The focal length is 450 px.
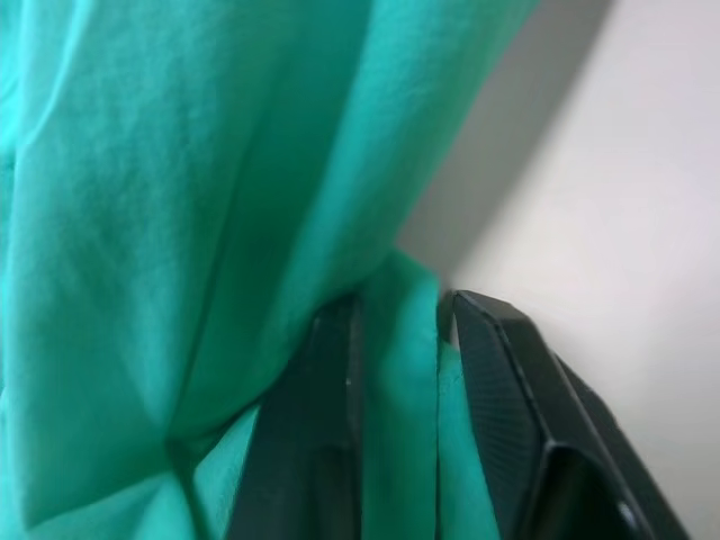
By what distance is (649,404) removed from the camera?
9.0cm

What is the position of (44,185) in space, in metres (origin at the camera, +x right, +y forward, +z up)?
(-0.046, 0.063, 0.012)

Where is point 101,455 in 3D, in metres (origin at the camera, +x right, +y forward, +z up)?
(-0.045, 0.076, -0.032)

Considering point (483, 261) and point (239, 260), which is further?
point (483, 261)

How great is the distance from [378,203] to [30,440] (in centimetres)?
6.9

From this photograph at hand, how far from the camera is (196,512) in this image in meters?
0.075

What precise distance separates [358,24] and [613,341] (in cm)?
8.2

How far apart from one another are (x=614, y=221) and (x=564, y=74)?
0.037 m

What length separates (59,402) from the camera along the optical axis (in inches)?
2.80

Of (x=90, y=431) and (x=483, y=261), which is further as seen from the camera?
(x=483, y=261)

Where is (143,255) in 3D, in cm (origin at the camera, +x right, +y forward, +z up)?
(-3.3, 6.7, 0.2)

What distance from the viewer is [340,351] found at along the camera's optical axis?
0.220 ft

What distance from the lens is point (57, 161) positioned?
2.49 inches

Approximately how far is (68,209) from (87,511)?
0.052 meters

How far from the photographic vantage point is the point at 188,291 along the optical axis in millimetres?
71

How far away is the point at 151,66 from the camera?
0.061 meters

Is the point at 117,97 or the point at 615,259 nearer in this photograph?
the point at 117,97

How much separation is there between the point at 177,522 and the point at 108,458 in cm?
1.7

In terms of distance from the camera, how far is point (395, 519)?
8.2 cm

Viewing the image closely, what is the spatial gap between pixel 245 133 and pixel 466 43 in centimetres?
3.6

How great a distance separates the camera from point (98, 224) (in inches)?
2.54
